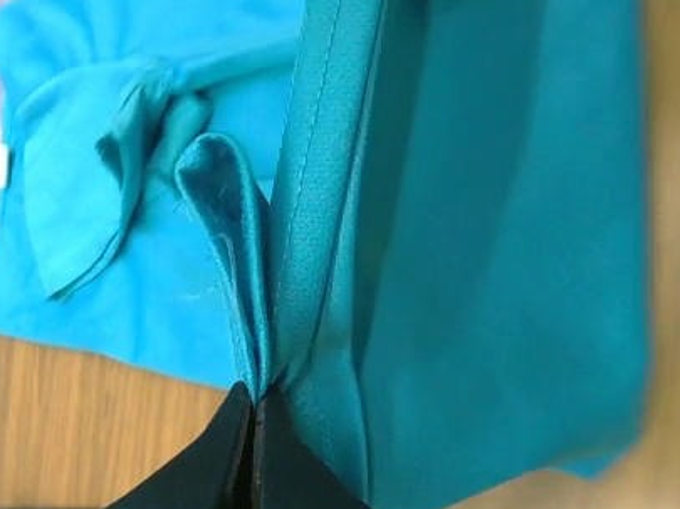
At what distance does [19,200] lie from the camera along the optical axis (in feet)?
1.416

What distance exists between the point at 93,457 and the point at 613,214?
0.306 m

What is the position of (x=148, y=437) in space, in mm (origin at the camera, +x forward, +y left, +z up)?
(341, 103, -99)

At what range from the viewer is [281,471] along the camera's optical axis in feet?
0.299

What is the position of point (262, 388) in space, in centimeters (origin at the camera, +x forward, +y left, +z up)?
(13.2, 1.6, -2.7)

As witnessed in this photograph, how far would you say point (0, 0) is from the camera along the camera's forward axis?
0.462 meters

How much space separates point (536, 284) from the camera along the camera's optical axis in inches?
8.38

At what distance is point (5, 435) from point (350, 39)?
40.0cm

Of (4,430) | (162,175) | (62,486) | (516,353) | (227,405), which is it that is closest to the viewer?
(227,405)

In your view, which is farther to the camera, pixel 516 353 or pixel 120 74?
pixel 120 74

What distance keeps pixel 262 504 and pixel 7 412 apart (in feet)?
1.372

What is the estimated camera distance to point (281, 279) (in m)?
0.140

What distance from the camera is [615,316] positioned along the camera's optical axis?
0.209m

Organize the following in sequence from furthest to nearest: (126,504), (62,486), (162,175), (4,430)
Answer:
(4,430) > (62,486) > (162,175) > (126,504)

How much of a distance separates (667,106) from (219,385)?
0.214m

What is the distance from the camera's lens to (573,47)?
0.733 ft

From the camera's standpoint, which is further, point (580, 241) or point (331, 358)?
point (580, 241)

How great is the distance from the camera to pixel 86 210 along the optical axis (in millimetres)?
360

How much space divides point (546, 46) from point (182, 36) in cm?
18.9

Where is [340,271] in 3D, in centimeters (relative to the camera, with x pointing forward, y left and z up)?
(14.2, 0.0, -0.4)

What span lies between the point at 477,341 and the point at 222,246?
0.318ft

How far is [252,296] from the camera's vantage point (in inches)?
5.42

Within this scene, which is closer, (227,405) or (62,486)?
(227,405)
